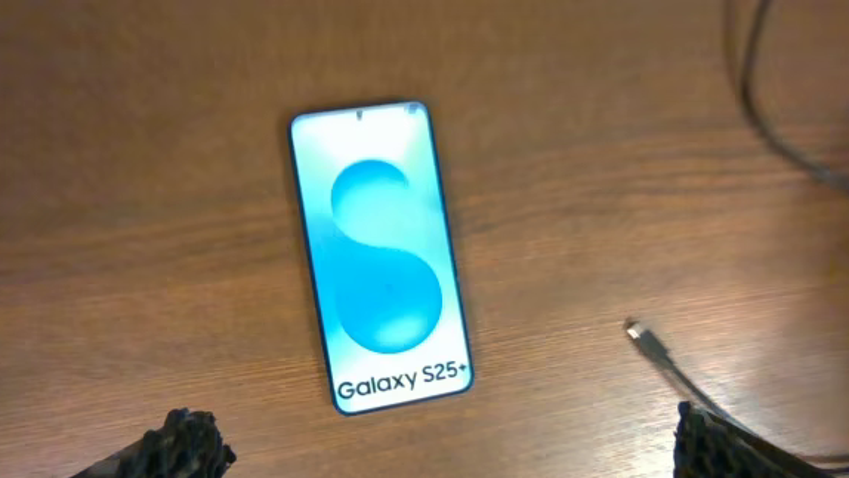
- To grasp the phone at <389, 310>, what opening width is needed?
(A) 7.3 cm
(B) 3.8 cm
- A
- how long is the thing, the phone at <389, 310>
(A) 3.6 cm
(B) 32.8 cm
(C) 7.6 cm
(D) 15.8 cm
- D
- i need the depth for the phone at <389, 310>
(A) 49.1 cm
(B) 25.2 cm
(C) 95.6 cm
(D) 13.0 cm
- B
